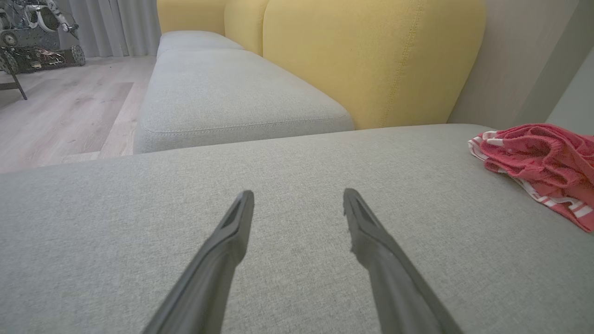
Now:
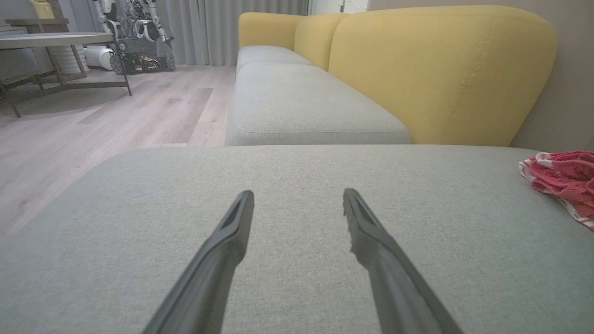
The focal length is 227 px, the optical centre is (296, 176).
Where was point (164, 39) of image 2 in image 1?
[66, 27]
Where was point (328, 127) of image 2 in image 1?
[261, 118]
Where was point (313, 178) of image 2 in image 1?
[232, 193]
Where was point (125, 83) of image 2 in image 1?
[16, 85]
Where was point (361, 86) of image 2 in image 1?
[298, 69]
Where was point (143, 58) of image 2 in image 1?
[41, 52]
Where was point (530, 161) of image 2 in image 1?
[479, 139]
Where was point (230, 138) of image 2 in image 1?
[136, 143]
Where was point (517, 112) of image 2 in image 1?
[453, 86]
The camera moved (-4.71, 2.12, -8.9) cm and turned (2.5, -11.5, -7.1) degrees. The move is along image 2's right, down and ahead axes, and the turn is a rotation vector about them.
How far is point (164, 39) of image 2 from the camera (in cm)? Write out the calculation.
In image 1: (66, 27)
Lens distortion: too large to triangulate
Depth by eye ≈ 267.2 cm
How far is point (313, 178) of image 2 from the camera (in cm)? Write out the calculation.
In image 1: (232, 193)
Lens distortion: small
Without the rotation = (232, 193) rotated by (-2.5, 11.5, 7.1) degrees = (277, 197)
Disparity in x = 277 - 313 = -36 px
Pixels from centre = 277 - 296 = -19 px
Depth = (focal length · move right - pixels from centre · move ahead) / disparity = (227 · (-4.71) - (-19) · (-8.9)) / (-36) = (-1069.17 - 169.1) / (-36) = -1238.27 / (-36) = 34.4 cm
